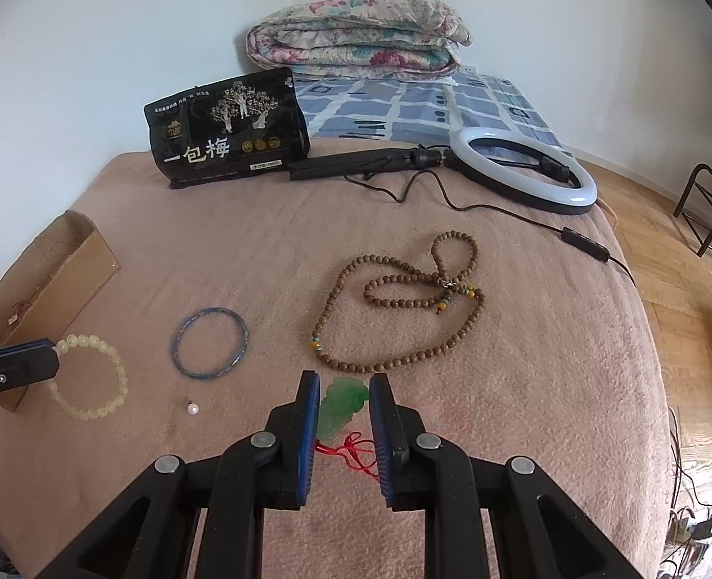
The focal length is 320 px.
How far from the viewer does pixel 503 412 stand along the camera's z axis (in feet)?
0.64

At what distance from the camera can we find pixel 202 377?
21.7cm

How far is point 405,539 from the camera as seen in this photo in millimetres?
144

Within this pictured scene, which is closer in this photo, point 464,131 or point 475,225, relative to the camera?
point 475,225

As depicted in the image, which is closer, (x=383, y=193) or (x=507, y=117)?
(x=383, y=193)

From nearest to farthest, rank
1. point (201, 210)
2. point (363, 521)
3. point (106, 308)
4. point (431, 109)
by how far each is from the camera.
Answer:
point (363, 521) → point (106, 308) → point (201, 210) → point (431, 109)

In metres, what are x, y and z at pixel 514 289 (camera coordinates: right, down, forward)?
(0.148, 0.000, 0.266)

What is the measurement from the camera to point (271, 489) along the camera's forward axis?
6.3 centimetres

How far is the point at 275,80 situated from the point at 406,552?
492mm

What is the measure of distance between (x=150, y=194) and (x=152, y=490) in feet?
1.70

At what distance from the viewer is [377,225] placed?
1.092 feet

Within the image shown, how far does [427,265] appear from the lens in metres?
0.29

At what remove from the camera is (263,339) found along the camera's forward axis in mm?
242

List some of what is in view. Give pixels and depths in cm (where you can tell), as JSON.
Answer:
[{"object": "black snack bag", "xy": [230, 137], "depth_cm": 38.3}, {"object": "folded quilt", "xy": [358, 40], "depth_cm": 78.9}, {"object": "green jade pendant", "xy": [345, 403], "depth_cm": 12.8}, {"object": "brown bead necklace", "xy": [398, 311]}, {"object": "bracelet", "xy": [92, 378]}, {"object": "ring light", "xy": [529, 168]}]

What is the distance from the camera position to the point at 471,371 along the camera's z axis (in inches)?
8.56

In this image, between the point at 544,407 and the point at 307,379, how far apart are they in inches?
7.34

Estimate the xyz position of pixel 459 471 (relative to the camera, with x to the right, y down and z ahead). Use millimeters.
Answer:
(27, 45, 66)

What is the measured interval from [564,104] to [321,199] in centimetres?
149.0
